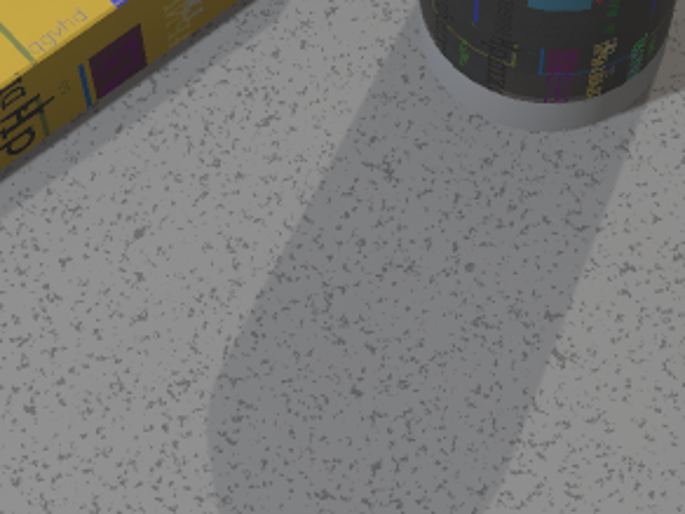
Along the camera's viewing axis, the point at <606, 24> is 55.7 centimetres out.
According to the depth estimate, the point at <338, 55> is 61.2 centimetres from the camera.
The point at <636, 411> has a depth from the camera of 56.5 centimetres.
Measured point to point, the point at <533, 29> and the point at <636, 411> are 9.8 centimetres apart.
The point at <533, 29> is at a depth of 55.7 centimetres.
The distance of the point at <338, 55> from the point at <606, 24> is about 8.6 centimetres.
